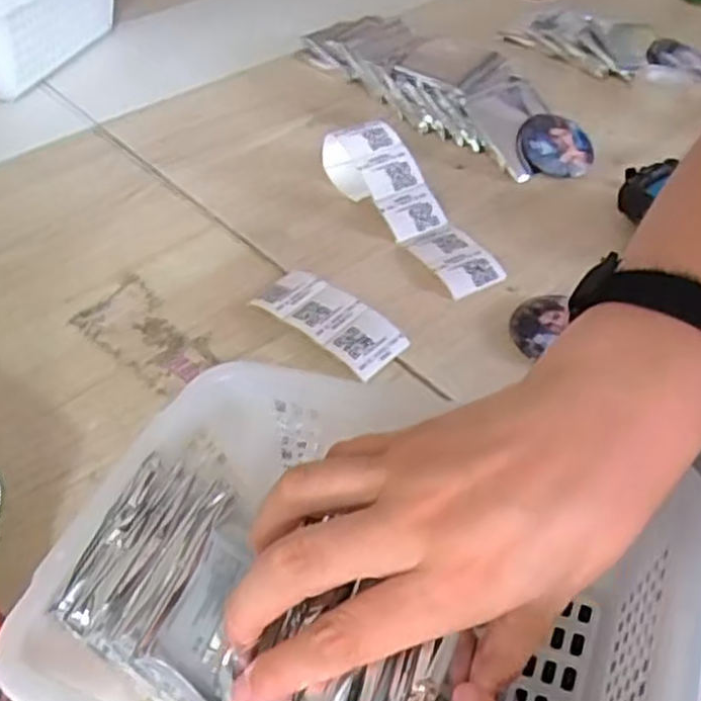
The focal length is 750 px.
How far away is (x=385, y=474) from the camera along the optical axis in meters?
0.285

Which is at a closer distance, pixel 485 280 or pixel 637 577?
pixel 637 577

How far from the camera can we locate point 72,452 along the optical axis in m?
0.477

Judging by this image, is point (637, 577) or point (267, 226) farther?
point (267, 226)

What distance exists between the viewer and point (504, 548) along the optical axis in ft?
0.864

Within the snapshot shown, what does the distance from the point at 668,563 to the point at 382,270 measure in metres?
0.342

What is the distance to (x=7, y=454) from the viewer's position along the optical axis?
46.8 centimetres

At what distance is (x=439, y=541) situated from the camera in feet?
0.869

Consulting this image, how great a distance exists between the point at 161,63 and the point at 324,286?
0.541 m

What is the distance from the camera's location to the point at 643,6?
1.028 meters

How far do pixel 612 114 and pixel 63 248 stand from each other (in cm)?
54.5

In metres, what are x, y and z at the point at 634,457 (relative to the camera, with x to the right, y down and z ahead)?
(0.105, 0.039, 0.274)

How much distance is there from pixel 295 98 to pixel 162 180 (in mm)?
195

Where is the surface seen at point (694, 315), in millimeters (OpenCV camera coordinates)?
(135, -14, 293)

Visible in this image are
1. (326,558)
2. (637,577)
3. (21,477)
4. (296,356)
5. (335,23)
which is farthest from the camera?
(335,23)

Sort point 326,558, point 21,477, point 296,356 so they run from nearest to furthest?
point 326,558
point 21,477
point 296,356

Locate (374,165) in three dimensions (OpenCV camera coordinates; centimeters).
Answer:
(2.1, -15.6, 64.1)

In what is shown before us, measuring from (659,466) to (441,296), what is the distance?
31.1cm

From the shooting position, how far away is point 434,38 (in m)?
0.795

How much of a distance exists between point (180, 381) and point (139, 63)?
1.979ft

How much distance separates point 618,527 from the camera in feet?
0.900

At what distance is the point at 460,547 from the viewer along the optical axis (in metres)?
0.264

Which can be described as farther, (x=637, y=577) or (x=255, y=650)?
(x=637, y=577)
